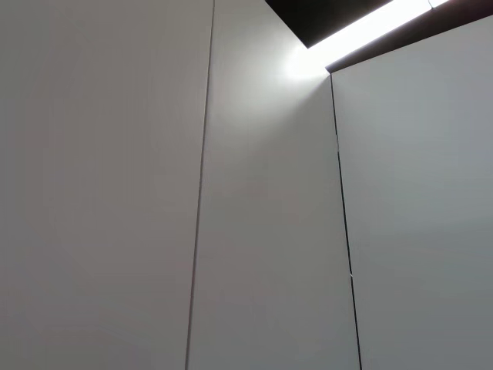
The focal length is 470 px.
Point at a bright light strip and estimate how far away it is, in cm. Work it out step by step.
Location: (379, 26)
Edge pixels: (364, 17), (375, 39)
Size in the image = sqrt((375 - 364)^2 + (39 - 17)^2) = 25 px
True size ≈ 15.1 cm
Distance = focal length * true size / size in the image = 470 * 15.1 / 25 = 283.9 cm
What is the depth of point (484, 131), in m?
0.852
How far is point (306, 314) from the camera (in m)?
0.747
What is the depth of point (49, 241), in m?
0.407
